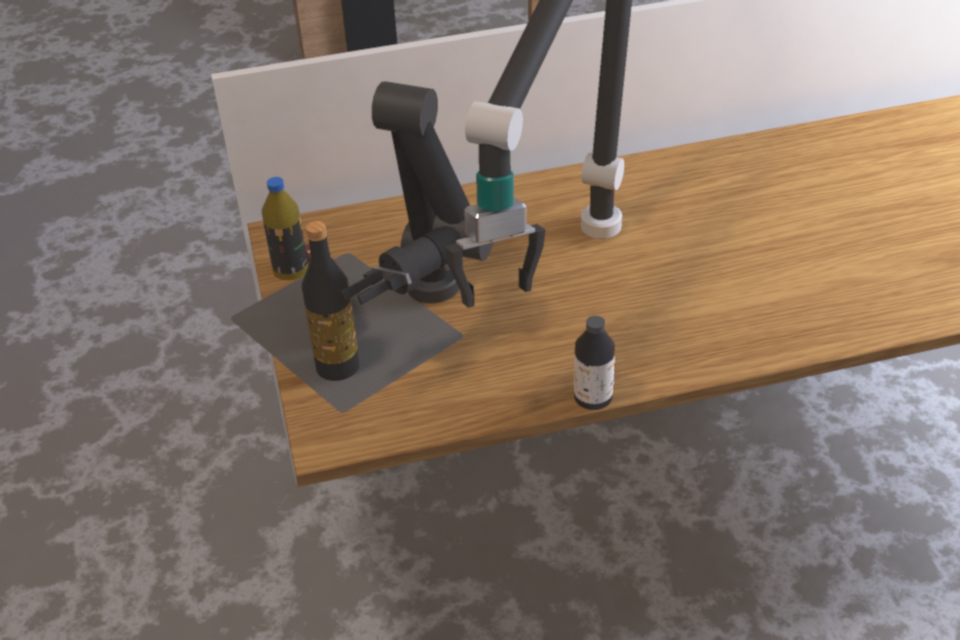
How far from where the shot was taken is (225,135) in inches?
93.20

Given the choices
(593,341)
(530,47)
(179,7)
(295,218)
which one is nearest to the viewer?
(530,47)

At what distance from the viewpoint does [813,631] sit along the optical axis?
2.666 meters

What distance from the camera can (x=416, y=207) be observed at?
2100mm

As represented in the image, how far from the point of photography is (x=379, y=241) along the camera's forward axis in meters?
2.390

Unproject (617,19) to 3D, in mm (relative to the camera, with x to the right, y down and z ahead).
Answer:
(238, -520, 2133)

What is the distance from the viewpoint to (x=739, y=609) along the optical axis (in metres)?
2.715

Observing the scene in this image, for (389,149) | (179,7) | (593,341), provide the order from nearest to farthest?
(593,341) → (389,149) → (179,7)

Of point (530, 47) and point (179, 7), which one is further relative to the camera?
point (179, 7)

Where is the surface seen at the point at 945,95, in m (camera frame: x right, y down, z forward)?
(1.043, -0.503, 2.761)

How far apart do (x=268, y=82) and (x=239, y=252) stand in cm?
148.3

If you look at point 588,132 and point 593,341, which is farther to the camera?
point 588,132

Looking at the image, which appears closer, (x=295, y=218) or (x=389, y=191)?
(x=295, y=218)

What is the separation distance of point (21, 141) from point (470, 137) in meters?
2.989

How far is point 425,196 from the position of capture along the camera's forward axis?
2084 mm

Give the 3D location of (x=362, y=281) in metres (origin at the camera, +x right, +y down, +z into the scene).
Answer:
(-0.186, -0.061, 1.954)

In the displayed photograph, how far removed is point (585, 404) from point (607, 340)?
5.12 inches

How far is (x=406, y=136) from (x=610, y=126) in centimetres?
45.5

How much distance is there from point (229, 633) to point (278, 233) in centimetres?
99.4

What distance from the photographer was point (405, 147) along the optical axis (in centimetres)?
197.1

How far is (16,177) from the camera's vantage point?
409.2 cm

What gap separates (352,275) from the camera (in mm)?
2314

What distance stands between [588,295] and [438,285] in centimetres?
27.4
